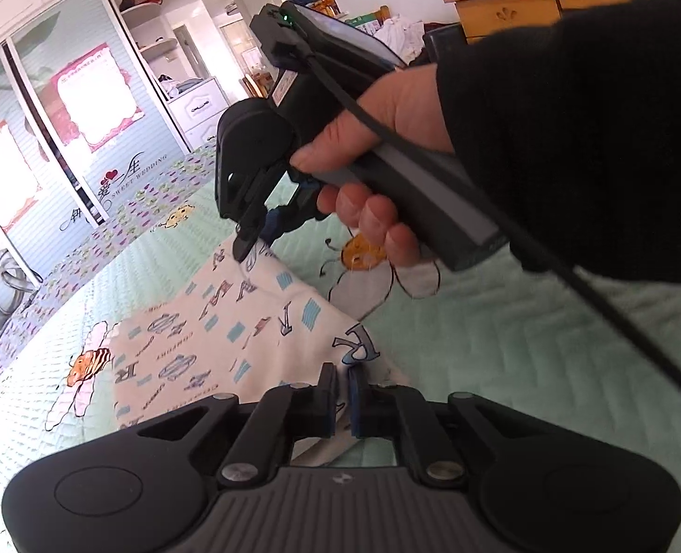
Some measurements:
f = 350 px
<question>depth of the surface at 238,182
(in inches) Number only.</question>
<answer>7.9</answer>
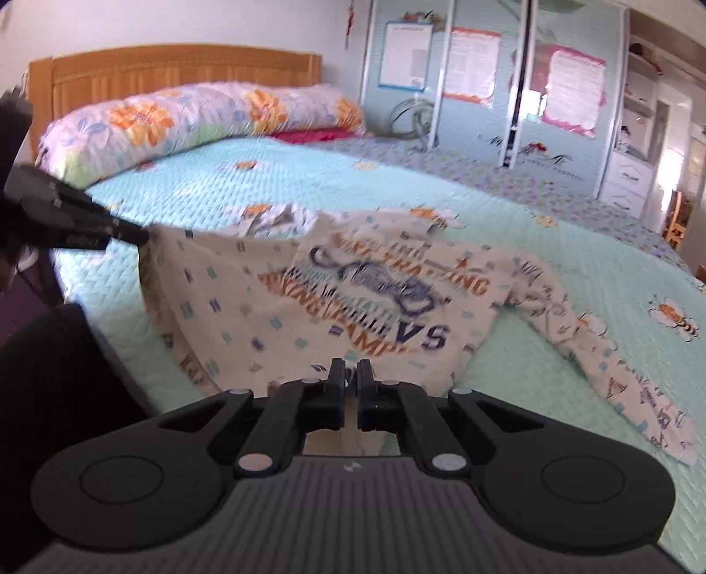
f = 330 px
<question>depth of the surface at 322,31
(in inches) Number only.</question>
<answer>71.1</answer>
